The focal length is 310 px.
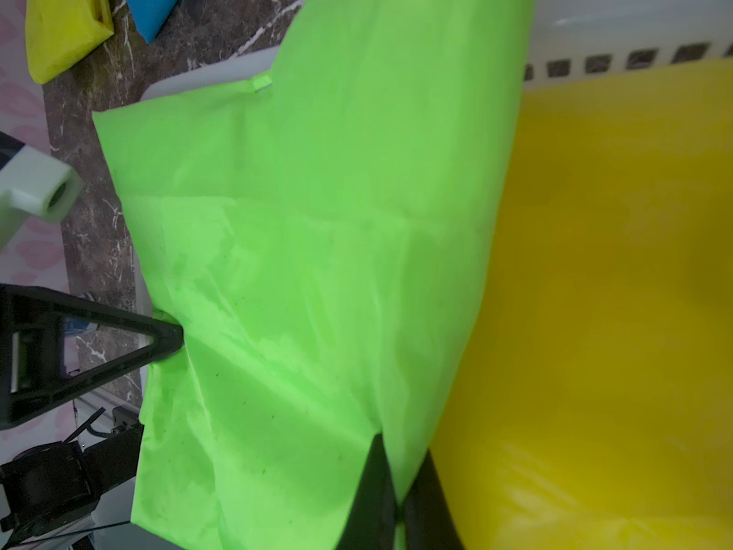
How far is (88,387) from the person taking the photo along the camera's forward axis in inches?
7.28

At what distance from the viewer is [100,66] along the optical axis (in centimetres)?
46.8

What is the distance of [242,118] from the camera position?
12.8 centimetres

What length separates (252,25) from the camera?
0.293 metres

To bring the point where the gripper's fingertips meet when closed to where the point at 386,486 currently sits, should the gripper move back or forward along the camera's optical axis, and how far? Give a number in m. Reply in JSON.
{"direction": "back", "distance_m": 0.024}

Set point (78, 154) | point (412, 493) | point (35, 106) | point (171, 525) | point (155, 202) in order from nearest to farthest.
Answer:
point (412, 493)
point (155, 202)
point (171, 525)
point (78, 154)
point (35, 106)

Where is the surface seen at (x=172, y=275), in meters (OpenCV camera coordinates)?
(-0.100, 0.000, 0.170)

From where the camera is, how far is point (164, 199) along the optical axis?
0.522 feet

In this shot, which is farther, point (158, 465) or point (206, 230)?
point (158, 465)

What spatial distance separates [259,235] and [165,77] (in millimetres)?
374

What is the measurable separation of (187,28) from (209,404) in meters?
0.375

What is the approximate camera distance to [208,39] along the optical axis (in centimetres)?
33.0

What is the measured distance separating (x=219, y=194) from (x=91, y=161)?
542 mm

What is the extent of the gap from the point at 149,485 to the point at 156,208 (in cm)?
16.0

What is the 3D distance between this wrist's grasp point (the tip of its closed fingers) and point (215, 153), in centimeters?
12.9

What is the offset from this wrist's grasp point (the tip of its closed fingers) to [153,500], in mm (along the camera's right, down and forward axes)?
(-139, 79, 106)

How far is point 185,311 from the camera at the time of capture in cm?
17.3

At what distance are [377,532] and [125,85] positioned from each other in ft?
1.850

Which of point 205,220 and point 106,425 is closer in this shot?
point 205,220

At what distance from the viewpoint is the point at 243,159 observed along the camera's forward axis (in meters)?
0.129

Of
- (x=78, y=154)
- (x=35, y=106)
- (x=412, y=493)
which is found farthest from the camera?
(x=35, y=106)

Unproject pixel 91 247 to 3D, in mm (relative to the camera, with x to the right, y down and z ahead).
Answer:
(-455, -43, 554)

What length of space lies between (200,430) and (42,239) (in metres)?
0.714

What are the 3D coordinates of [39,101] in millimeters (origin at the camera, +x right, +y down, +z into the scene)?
(-600, -298, 620)

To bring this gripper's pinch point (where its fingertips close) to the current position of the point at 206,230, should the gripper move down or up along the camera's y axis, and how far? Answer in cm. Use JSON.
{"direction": "up", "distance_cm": 6.9}

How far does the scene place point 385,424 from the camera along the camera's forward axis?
87 mm

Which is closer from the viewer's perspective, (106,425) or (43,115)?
(106,425)
